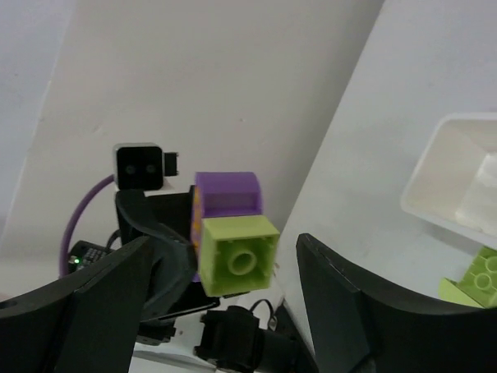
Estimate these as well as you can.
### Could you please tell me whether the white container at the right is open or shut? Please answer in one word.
Open

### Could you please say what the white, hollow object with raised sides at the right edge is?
It is a white plastic container, like a bin or tray.

### After going 2 cm forward, am I still short of the lime brick @ (476, 280)? Format: JSON
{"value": true}

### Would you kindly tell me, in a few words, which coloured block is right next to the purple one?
A lime green block

### In order to align with the lime brick @ (476, 280), should the arm translate left or right? Format: JSON
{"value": "right"}

